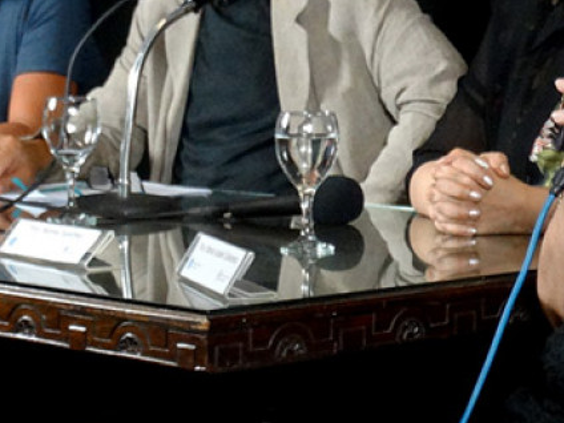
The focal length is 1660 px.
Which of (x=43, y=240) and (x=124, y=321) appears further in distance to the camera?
(x=43, y=240)

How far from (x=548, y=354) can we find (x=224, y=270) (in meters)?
0.34

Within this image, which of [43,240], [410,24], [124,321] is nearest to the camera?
[124,321]

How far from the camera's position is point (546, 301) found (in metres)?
1.83

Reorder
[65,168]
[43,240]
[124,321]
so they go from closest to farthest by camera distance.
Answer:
1. [124,321]
2. [43,240]
3. [65,168]

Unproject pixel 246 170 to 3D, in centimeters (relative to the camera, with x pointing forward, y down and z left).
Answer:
(311, -8, 7)

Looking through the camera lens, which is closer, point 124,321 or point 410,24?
point 124,321

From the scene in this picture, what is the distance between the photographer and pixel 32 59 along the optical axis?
133 inches

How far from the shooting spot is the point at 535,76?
263 cm

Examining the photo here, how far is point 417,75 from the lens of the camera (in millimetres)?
2924

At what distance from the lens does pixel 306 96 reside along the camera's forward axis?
297 centimetres

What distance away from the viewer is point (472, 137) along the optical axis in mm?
2676

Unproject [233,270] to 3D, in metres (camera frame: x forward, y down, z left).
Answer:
(1.67, 0.06, 0.05)

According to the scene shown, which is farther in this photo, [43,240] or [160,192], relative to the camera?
[160,192]

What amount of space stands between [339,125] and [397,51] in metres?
0.17

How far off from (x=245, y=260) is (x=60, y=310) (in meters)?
0.19

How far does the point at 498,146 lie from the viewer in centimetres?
265

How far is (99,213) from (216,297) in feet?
2.34

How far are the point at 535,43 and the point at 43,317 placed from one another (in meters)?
1.21

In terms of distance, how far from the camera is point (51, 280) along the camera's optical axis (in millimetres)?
1768

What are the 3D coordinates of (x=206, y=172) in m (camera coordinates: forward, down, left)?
(3.14, -0.07, 0.14)

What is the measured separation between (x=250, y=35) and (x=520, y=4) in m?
0.61

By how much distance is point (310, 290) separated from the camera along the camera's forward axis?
5.47 feet
